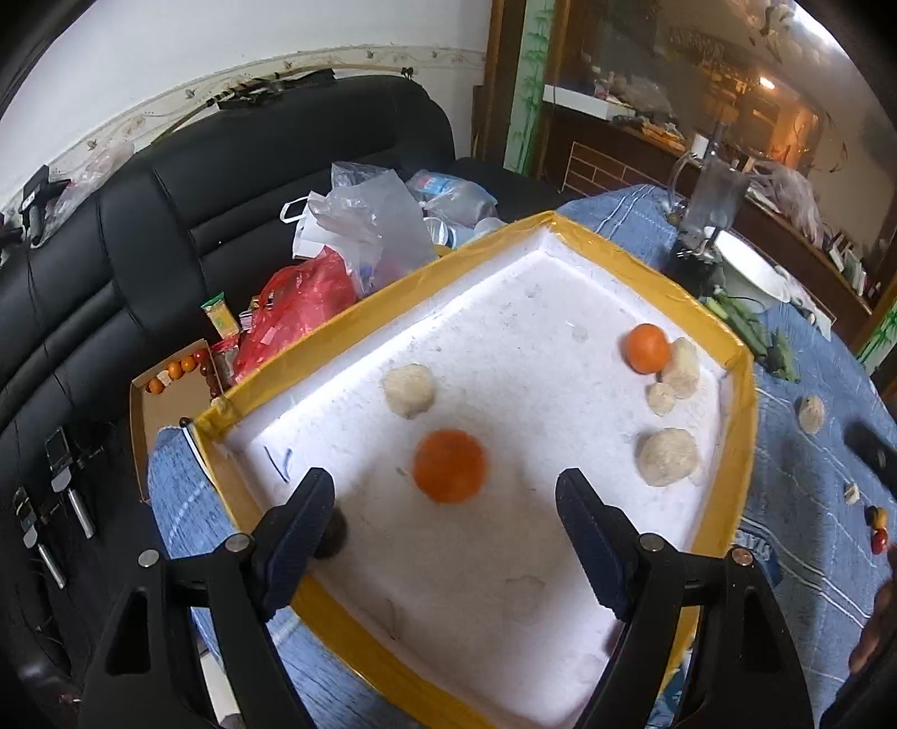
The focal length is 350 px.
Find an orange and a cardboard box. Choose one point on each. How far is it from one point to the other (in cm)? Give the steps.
Orange: pixel (449, 459), depth ≈ 13.5 cm
Cardboard box: pixel (185, 398), depth ≈ 48.1 cm
Difference in the image plane ≈ 45.7 cm
Depth difference = 48.1 - 13.5 = 34.6 cm
Distance = √(difference in the image plane² + depth difference²) = √(45.7² + 34.6²) = 57.3 cm
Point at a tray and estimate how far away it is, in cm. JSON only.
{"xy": [468, 613], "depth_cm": 11.9}
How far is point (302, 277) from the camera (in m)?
0.464
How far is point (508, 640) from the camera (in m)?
0.113
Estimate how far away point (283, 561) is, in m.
0.068
